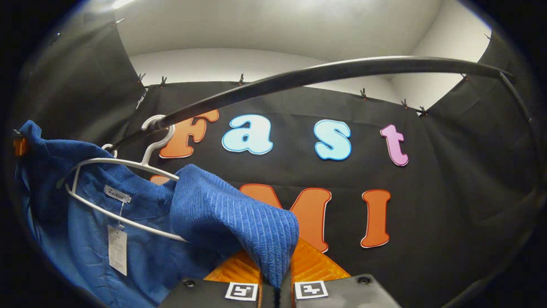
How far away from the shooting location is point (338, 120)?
0.897m

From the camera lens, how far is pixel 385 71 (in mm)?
113

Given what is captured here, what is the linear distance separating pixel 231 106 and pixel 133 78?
0.803m

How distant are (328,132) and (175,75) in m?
1.923

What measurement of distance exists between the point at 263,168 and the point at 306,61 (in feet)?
6.565

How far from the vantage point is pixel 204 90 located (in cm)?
99.8

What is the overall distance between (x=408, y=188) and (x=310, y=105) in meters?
0.728

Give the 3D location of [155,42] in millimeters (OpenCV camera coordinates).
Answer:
(-1793, -1918, 1776)

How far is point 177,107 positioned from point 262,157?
24.69 inches

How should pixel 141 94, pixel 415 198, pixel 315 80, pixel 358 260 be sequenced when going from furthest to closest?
pixel 141 94
pixel 415 198
pixel 358 260
pixel 315 80

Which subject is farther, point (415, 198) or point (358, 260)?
point (415, 198)

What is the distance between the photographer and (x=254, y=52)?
80.84 inches

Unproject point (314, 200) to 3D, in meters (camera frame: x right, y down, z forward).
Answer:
(0.157, 0.205, 0.661)

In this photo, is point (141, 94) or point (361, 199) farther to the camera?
point (141, 94)

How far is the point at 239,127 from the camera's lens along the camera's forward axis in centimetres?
84.6

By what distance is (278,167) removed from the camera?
29.06 inches

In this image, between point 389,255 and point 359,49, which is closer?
point 389,255

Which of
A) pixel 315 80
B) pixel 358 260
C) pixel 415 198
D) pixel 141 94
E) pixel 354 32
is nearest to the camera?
pixel 315 80

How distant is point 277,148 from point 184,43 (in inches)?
97.22

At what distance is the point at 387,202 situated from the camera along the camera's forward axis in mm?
672

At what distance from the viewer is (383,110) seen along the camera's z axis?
3.225ft

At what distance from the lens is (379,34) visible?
1.532 m

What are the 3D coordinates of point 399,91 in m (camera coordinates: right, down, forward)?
(1.802, -1.021, 1.984)
